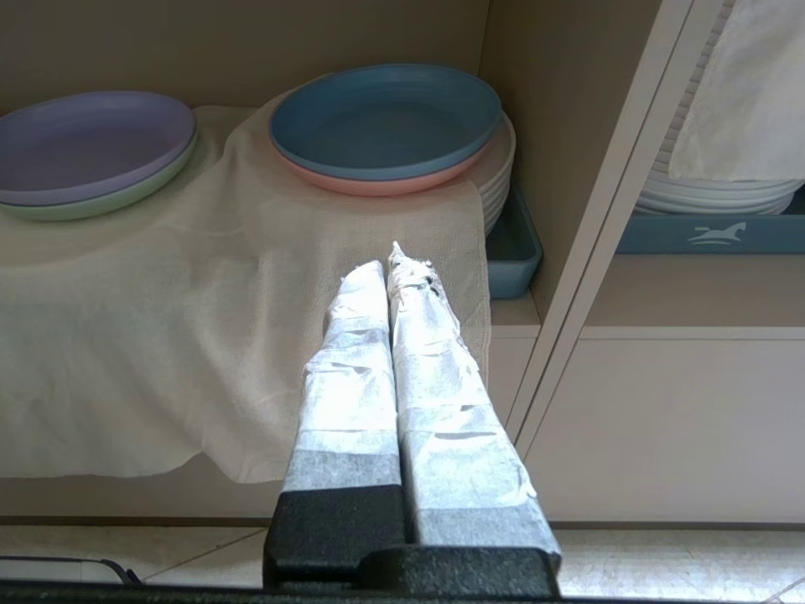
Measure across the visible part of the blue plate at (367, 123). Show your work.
Real size ≈ 19.0 cm
Edge pixels: (270, 129), (500, 115)
Apparent size = √((500 − 270)² + (129 − 115)²) = 230 px
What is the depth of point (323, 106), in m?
0.512
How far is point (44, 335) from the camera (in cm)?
41.0
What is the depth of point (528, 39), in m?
0.450
